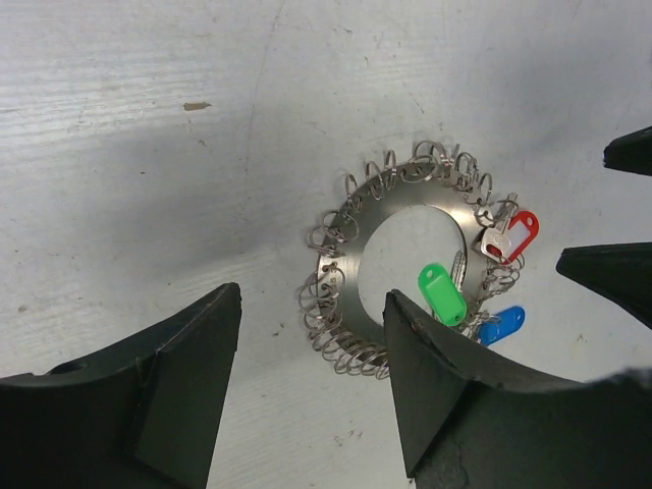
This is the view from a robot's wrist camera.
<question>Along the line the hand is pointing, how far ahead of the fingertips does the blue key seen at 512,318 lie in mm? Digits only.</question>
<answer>78</answer>
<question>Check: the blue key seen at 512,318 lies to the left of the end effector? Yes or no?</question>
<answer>no</answer>
